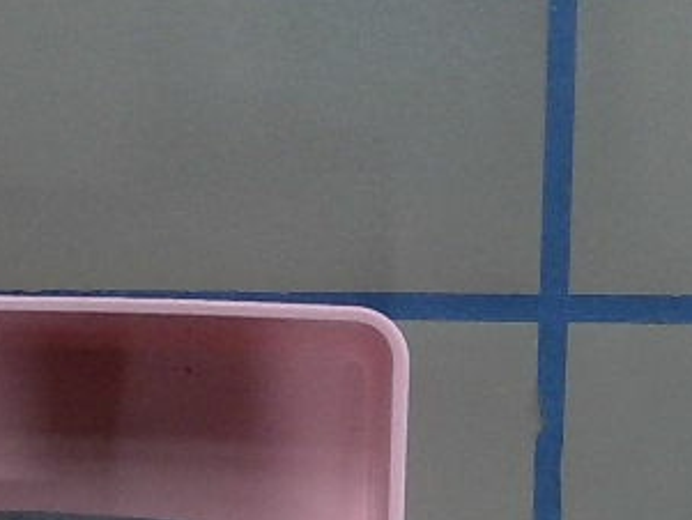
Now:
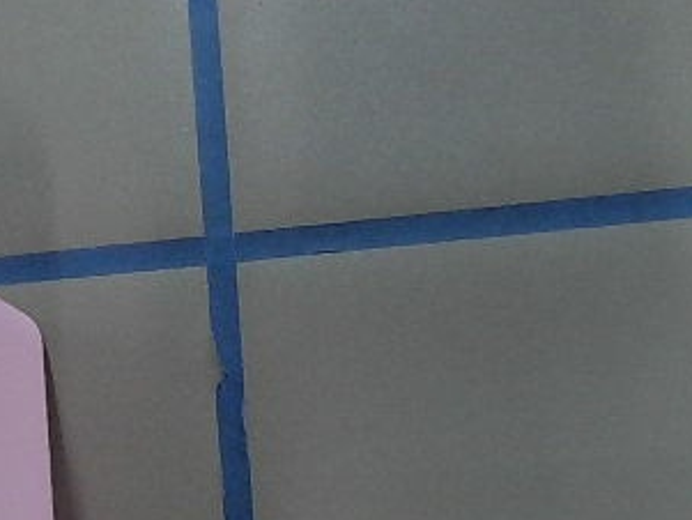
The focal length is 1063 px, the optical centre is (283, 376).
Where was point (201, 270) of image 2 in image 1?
[532, 326]
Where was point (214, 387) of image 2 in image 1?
[538, 439]
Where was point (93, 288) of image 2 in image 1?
[428, 333]
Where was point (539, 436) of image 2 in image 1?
out of view
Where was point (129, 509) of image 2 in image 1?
out of view
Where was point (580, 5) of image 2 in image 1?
out of view
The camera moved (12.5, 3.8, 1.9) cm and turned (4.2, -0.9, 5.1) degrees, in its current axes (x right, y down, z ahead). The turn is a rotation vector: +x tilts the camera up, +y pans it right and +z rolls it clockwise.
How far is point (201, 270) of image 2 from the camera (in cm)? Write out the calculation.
Same point in image 1: (532, 326)
Lens distortion: small
With the camera's turn undone = (532, 326) rotated by (-4.2, 0.9, -5.1) degrees = (547, 381)
Shift in x = 547 - 201 = 346 px
Pixels from centre = 547 - 283 = 264 px
Depth = (focal length · move right - pixels from centre · move ahead) / shift = (1063 · 12.5 - 264 · 1.9) / 346 = (13287.5 - 501.6) / 346 = 12785.9 / 346 = 37.0 cm
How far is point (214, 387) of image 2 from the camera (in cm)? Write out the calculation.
Same point in image 1: (538, 439)
Lens distortion: small
With the camera's turn undone = (538, 439) rotated by (-4.2, 0.9, -5.1) degrees = (566, 494)
Shift in x = 566 - 214 = 352 px
Pixels from centre = 566 - 283 = 283 px
Depth = (focal length · move right - pixels from centre · move ahead) / shift = (1063 · 12.5 - 283 · 1.9) / 352 = (13287.5 - 537.7) / 352 = 12749.8 / 352 = 36.2 cm
